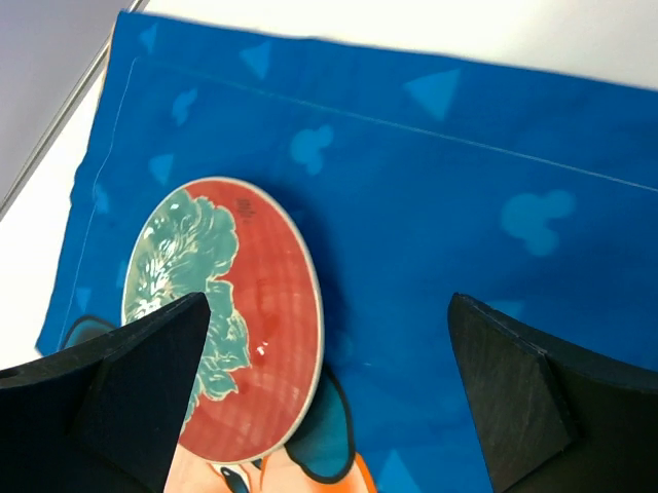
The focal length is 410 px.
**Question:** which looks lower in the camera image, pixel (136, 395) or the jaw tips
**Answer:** pixel (136, 395)

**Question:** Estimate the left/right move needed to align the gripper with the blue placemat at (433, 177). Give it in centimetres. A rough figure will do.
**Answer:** right 6 centimetres

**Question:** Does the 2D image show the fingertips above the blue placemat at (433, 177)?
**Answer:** no

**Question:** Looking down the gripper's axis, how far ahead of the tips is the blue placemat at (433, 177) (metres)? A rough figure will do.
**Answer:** 0.11 metres

